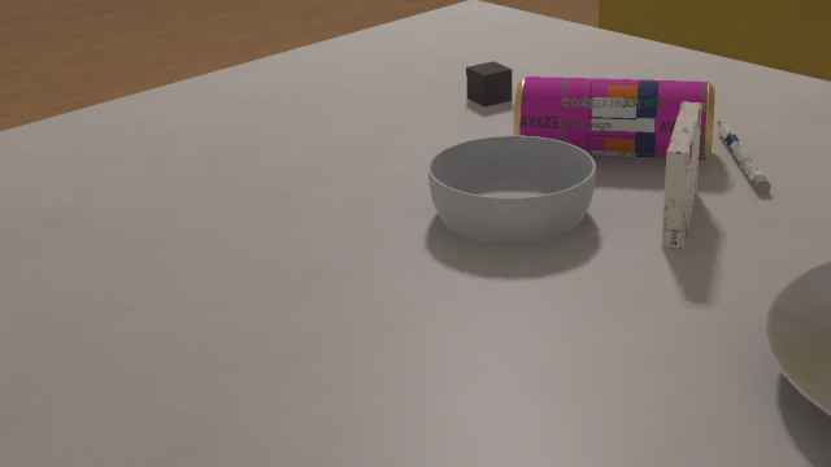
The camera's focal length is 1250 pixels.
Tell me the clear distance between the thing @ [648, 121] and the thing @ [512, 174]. roughly 35mm
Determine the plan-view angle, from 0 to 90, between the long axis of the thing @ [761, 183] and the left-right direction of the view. roughly 89°
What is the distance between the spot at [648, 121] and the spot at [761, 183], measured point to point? roughly 87mm
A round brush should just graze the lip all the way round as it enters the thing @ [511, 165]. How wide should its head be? roughly 101mm
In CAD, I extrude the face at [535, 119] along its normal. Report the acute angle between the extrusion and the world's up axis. roughly 78°
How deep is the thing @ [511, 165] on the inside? roughly 27mm
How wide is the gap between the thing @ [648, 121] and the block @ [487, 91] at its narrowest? roughly 73mm
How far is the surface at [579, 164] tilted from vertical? roughly 4°
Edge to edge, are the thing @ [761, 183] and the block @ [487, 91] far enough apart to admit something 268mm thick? no
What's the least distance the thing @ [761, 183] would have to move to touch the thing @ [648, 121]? roughly 12mm
